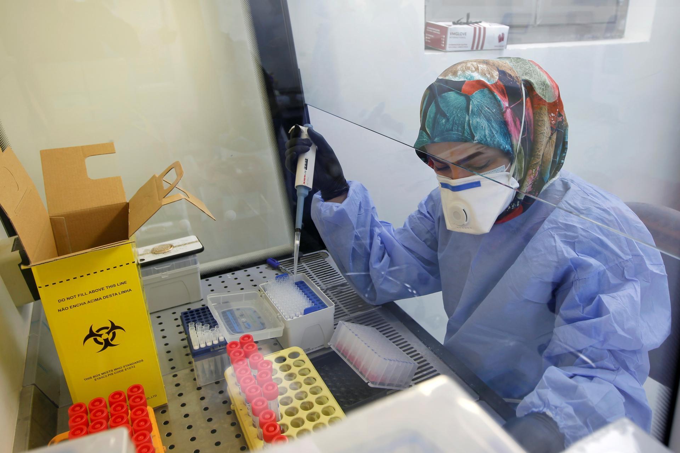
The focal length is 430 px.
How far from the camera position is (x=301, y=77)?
1.34 metres

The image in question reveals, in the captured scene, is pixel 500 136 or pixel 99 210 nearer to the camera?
pixel 500 136

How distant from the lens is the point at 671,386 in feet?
2.22

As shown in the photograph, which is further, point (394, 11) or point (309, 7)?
point (309, 7)

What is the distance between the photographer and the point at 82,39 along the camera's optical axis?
1154mm

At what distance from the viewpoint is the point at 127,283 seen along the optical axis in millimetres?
726

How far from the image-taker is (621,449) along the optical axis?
0.91 feet

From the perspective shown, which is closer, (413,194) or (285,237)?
(413,194)

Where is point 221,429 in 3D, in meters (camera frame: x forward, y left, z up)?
(0.73, 0.20, -0.35)

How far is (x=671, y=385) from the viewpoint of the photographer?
2.23 ft

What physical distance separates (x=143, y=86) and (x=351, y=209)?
0.70 meters

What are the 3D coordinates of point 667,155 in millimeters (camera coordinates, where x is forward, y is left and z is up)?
(827, -627, 136)

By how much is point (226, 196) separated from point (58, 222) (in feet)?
1.93

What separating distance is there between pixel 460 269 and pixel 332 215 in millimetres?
350

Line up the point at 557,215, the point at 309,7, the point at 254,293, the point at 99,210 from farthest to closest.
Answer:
the point at 309,7, the point at 254,293, the point at 99,210, the point at 557,215

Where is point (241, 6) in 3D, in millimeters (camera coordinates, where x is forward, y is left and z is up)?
(1277, 293, 650)

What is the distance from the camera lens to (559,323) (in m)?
0.67

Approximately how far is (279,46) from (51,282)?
0.94 metres

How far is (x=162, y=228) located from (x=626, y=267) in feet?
4.02

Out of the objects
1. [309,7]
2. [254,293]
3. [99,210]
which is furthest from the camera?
[309,7]

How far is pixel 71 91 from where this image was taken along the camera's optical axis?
117 centimetres

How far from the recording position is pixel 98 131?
123cm

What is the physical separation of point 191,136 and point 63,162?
471mm
